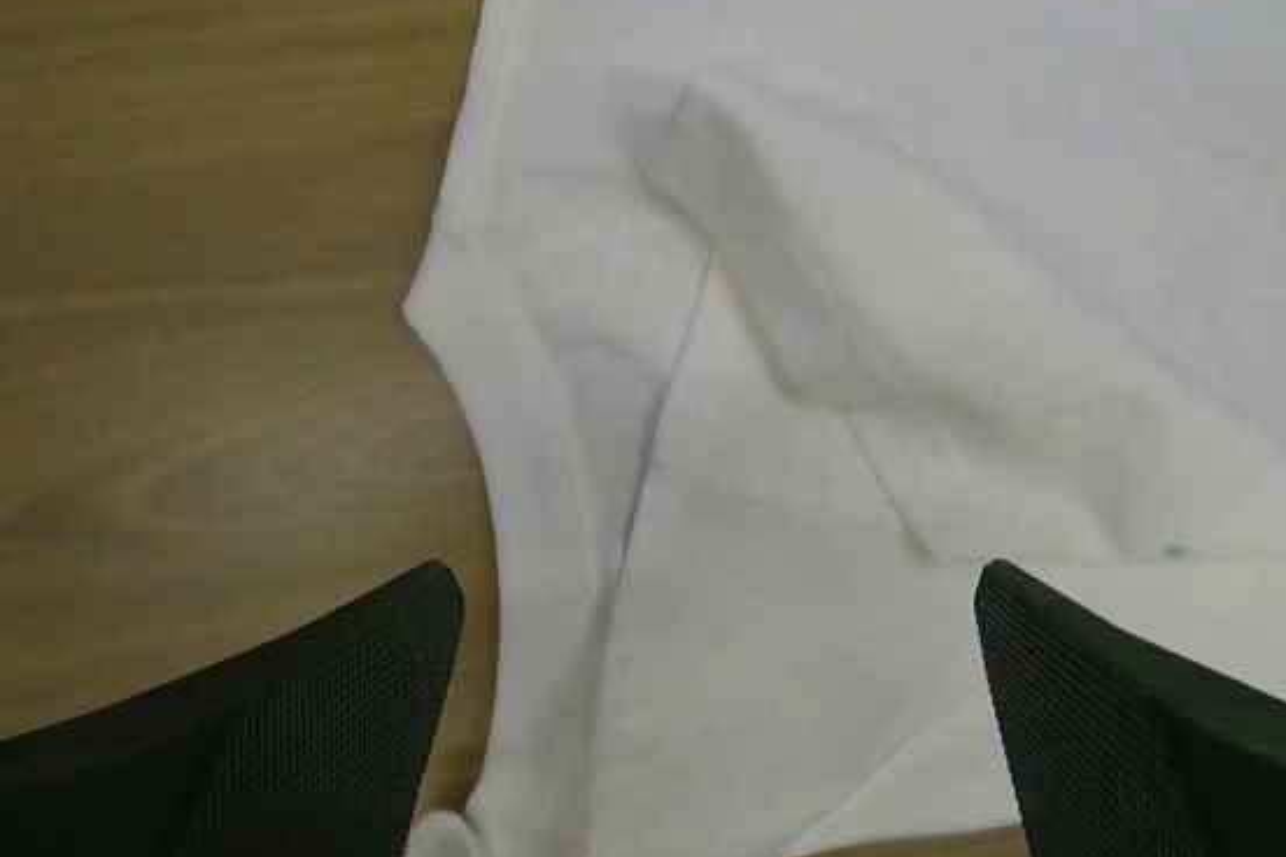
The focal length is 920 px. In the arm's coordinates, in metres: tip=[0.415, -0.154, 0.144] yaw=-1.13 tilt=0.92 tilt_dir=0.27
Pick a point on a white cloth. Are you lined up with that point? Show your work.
White cloth: at (1089, 199)
Going straight down, the gripper lands at: (637, 540)
Error right in the image ~ 0.148 m
Error up in the image ~ 0.110 m
Image right, in the arm's axes = (cos(yaw), sin(yaw)) = (cos(-1.13), sin(-1.13)) = (0.427, -0.904)
Image up, in the arm's axes = (-sin(yaw), cos(yaw)) = (0.904, 0.427)
Move = error right * image right + error up * image up = 0.148 * (0.427, -0.904) + 0.110 * (0.904, 0.427) = (0.163, -0.087) m
New position = tip + move = (0.415, -0.154) + (0.163, -0.087) = (0.578, -0.241) m
Length of the move = sqrt(0.163**2 + (-0.087)**2) = 0.185 m
Lined up (within 0.02 m)? 0.185 >= 0.02, so no
